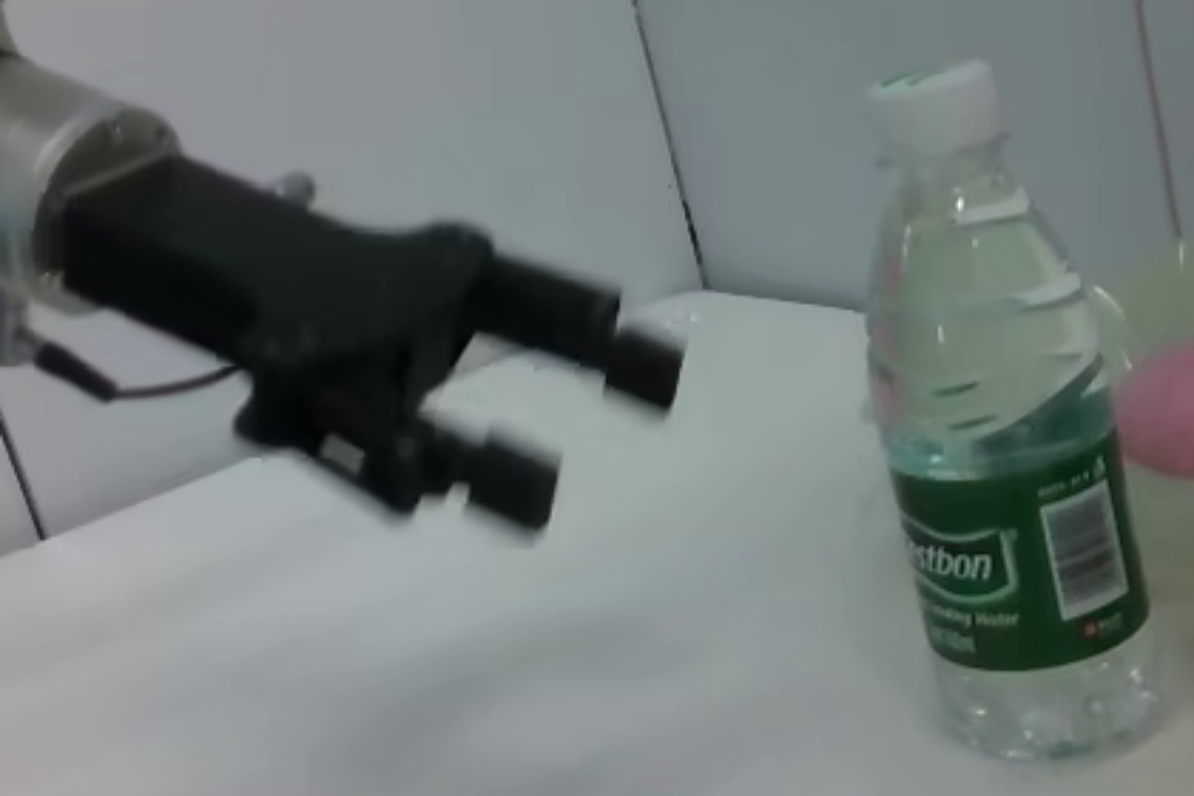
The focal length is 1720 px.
1. I'm about to grab the bottle @ [1004, 496]. How wide is it?
0.060 meters
2. How long is the bottle @ [1004, 496] in actual size?
0.180 meters
3. How far back from the lens is the bottle @ [1004, 496]?
0.431 meters
